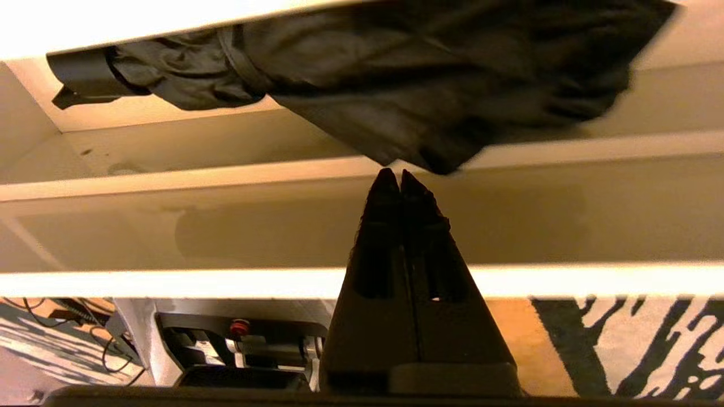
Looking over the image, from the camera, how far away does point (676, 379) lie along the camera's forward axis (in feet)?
3.04

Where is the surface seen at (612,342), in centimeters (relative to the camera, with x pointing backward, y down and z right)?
(-85.6, 32.8, 59.1)

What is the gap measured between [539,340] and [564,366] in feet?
0.52

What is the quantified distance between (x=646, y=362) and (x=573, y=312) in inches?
11.94

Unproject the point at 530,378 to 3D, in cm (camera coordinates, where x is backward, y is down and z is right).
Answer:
(-102.0, 49.0, 47.2)

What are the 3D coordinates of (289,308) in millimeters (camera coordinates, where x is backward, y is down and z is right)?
(-491, 140, -99)

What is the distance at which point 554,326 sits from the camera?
840mm

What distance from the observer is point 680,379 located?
0.92 meters

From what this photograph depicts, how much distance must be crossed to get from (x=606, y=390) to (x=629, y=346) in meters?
0.24

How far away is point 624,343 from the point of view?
85.2 cm

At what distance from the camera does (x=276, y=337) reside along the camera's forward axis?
52.9 centimetres

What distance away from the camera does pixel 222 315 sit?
0.52m

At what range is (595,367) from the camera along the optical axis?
942mm

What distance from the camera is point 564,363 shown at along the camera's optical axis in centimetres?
95.0

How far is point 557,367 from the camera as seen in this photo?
3.172 feet

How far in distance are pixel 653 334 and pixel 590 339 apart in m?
0.12

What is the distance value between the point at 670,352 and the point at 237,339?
0.97 metres
